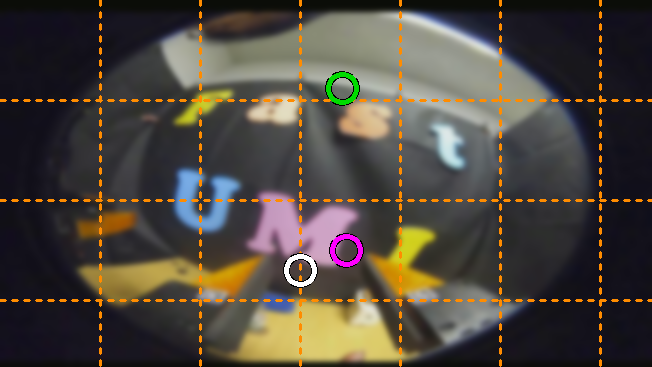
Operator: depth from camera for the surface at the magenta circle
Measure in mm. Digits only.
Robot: 702
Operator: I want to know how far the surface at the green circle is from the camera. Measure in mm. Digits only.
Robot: 791
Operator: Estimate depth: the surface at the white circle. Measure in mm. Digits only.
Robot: 695
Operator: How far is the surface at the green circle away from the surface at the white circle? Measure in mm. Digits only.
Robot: 948
